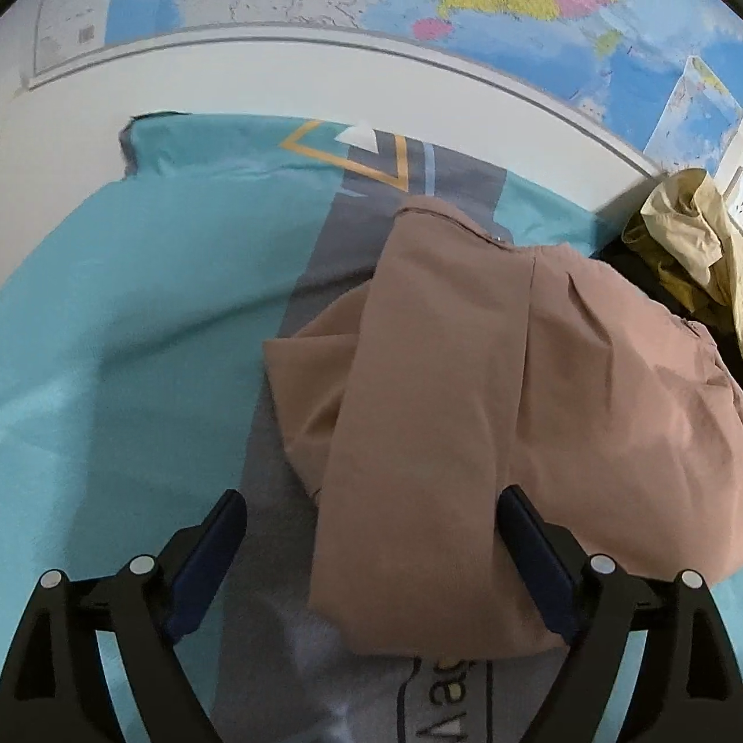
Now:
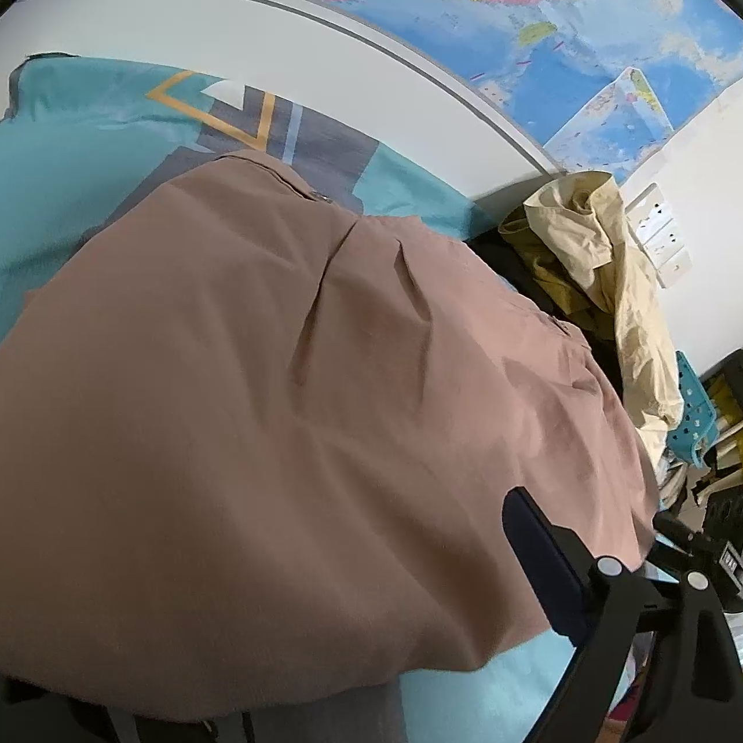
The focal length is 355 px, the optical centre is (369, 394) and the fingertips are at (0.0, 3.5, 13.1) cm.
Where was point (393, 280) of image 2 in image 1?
[574, 311]
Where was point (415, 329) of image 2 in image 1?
[601, 353]
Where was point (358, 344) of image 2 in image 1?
[562, 372]
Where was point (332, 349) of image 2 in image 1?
[543, 379]
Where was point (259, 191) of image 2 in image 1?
[456, 245]
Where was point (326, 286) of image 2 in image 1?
[531, 326]
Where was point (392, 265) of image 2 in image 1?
[568, 296]
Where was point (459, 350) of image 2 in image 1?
[631, 364]
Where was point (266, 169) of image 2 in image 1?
[447, 219]
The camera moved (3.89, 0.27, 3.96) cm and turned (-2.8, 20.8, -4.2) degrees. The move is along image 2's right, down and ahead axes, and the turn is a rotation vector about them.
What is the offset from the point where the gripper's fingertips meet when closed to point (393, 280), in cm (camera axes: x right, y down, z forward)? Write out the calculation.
In image 1: (574, 311)
Lens distortion: too large to triangulate
Depth ≈ 16.1 cm
Right of the camera ≈ 1.2 cm
Down from the camera ≈ -5.4 cm
From the fingertips = (right, down, depth) − fingertips = (1.2, -5.4, 16.1) − (0.0, 3.5, 13.1) = (1.2, -8.9, 3.0) cm
Would the fingertips close on that exact spot? no
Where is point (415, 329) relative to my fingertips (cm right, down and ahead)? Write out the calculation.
In image 1: (601, 353)
Lens distortion: too large to triangulate
Depth ≈ 14.9 cm
Right of the camera = (x − centre x) × depth / focal length = (415 − 369) × 14.9 / 355 = 1.9 cm
Down from the camera = (y − centre y) × depth / focal length = (329 − 394) × 14.9 / 355 = -2.7 cm
From the fingertips = (right, down, depth) − fingertips = (1.9, -2.7, 14.9) − (0.0, 3.5, 13.1) = (1.9, -6.2, 1.8) cm
Would the fingertips close on that exact spot? no
